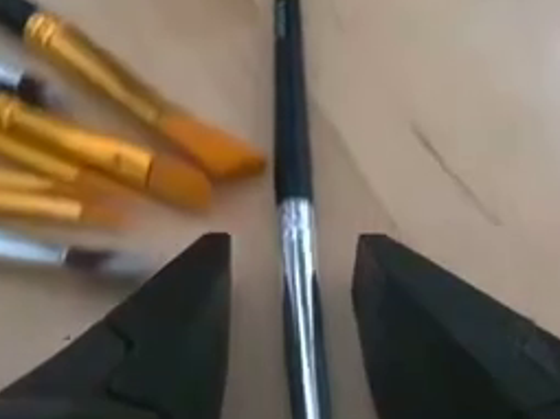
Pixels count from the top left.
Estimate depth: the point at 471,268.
11.8 cm, roughly.
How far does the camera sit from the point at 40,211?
I'd estimate 12.0 cm.
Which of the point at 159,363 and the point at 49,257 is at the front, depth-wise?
The point at 159,363 is the nearer one.
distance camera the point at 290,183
About 12.2 cm from the camera.
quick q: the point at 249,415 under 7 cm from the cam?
no
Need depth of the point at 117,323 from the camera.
Roughly 7.3 cm from the viewpoint.
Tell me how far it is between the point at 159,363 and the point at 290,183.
approx 6.1 cm
